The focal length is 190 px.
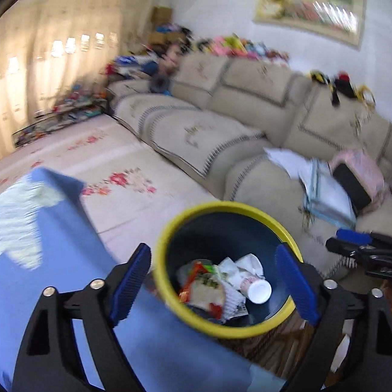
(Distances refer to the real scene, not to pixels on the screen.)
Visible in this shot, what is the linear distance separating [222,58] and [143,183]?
51.59 inches

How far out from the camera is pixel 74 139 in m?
1.40

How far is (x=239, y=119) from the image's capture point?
128.3cm

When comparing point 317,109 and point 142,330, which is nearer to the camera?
point 142,330

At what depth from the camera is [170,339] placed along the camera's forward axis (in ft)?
0.43

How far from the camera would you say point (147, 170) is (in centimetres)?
115.3

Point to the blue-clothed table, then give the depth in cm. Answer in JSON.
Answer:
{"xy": [62, 271], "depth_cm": 15.6}

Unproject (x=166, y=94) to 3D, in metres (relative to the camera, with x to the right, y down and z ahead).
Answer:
(-0.329, -1.041, 1.701)

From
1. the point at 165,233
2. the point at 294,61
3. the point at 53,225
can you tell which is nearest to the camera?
the point at 53,225

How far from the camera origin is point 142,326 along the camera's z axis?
13.7 centimetres

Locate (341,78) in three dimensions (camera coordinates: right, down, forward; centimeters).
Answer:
(98.2, -83.4, 77.5)

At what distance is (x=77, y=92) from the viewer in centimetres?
175.2

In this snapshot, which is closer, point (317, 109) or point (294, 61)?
point (317, 109)

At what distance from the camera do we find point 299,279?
7.8 centimetres

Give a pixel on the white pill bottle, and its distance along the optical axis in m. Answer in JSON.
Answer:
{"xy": [257, 288], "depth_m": 0.293}

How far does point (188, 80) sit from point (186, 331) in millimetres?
1903

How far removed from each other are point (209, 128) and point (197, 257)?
85.6 centimetres

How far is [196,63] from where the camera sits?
1480mm

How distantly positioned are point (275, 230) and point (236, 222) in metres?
0.07
